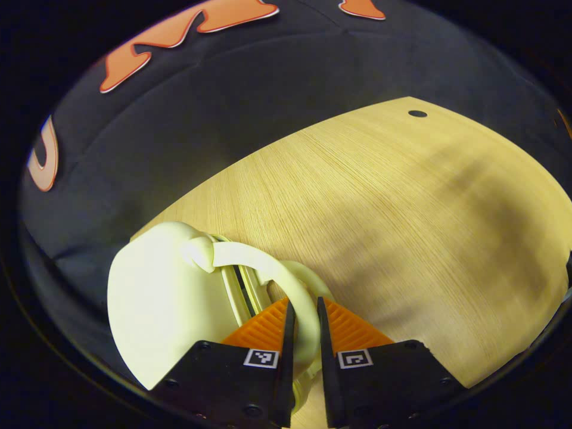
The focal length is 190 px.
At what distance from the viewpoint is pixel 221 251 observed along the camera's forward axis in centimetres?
14.8

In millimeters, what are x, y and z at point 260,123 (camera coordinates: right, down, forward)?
(-57, -215, 356)

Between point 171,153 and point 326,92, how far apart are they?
1.165 ft

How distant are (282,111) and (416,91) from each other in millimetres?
426

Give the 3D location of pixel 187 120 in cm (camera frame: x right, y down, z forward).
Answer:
(-19.0, -19.8, 28.3)

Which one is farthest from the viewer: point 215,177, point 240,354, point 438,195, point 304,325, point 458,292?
point 215,177

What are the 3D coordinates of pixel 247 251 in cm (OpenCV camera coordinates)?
(-3.0, 3.1, 14.1)

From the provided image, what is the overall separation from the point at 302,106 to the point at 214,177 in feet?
0.910

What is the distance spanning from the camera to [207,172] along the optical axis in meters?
0.402

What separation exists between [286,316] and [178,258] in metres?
0.100

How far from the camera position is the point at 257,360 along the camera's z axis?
0.187ft

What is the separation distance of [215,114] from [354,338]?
40.4 centimetres

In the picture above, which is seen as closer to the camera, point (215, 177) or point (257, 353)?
point (257, 353)

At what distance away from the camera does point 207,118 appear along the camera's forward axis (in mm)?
300

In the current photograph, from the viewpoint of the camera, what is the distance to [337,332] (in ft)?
0.274

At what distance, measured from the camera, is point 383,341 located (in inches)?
2.65

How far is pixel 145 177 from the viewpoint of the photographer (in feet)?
1.099

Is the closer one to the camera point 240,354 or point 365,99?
point 240,354

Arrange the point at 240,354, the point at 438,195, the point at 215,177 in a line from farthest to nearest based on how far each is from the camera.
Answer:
1. the point at 215,177
2. the point at 438,195
3. the point at 240,354

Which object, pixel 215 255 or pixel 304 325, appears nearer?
pixel 304 325

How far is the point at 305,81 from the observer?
0.296m

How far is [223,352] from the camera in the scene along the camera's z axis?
0.059 m

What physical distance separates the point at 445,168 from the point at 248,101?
400mm
